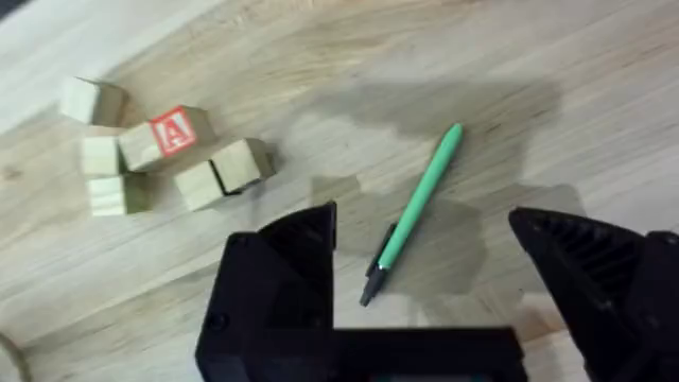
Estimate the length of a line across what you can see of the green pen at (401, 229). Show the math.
True size ≈ 14.3 cm
Opposite edges: (361, 303), (458, 124)
Size in the image = √((458 - 361)² + (303 - 124)²) = 204 px
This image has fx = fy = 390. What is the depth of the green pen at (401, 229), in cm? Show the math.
Depth = focal length × true size / size in the image = 390 × 14.3 / 204 = 27.3 cm
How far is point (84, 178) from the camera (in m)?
0.330
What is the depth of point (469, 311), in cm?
27.4
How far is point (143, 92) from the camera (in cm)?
31.5
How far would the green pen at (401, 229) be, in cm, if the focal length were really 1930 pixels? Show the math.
Depth = focal length × true size / size in the image = 1930 × 14.3 / 204 = 135.3 cm
